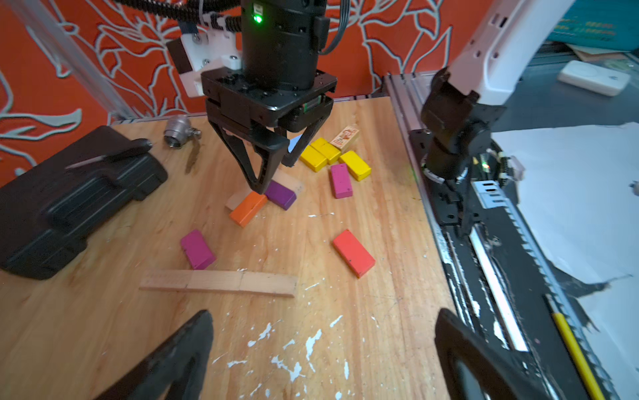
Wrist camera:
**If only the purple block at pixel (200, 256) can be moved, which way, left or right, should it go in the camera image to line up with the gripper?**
right

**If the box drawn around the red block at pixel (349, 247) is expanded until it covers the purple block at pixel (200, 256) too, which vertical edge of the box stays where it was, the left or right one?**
right

